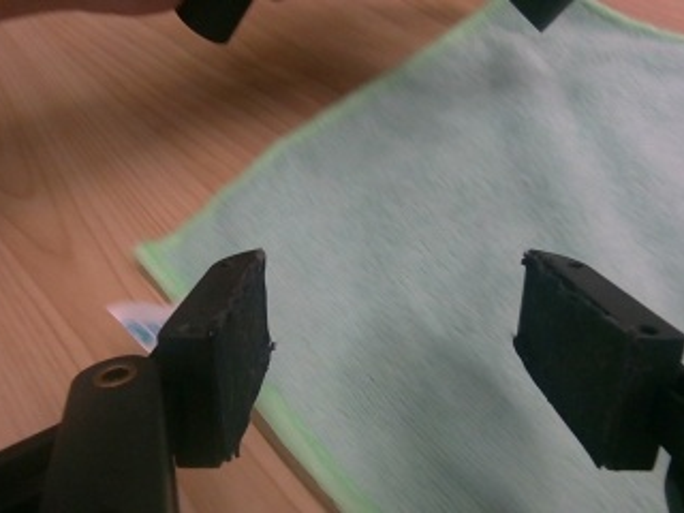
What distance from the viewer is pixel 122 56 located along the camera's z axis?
0.242 m

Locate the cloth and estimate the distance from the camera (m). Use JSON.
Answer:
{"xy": [501, 161], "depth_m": 0.180}

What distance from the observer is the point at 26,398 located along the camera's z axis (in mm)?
137

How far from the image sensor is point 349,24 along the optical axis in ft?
0.810

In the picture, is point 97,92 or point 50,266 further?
point 97,92

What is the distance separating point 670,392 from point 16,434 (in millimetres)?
155

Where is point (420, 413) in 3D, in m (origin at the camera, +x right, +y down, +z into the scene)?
(0.021, 0.043, 0.126)

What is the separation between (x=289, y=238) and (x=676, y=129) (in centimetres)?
16.3

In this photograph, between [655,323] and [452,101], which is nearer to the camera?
[655,323]

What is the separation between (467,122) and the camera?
0.638 ft

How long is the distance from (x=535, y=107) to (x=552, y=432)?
13.8 cm

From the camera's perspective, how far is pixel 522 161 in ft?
0.589

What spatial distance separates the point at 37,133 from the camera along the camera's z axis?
20.9 centimetres

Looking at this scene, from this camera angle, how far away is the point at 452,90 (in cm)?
20.8

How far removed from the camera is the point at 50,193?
7.32 inches

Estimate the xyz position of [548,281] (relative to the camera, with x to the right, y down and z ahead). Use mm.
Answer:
(39, 5, 87)

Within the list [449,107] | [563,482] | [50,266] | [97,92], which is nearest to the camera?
[563,482]

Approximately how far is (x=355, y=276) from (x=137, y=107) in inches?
5.45
